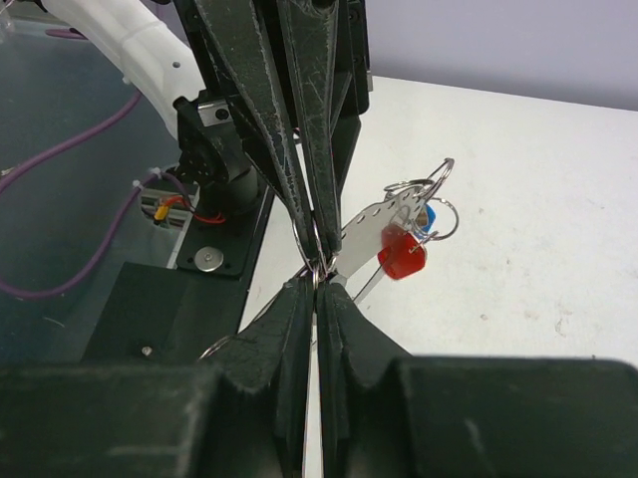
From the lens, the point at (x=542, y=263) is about 0.474 m away.
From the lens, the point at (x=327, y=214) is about 0.141 m away.
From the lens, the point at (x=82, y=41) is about 0.654 m away.
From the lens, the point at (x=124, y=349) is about 0.399 m away.
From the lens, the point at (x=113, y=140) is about 0.544 m away.
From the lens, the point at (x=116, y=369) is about 0.034 m away.
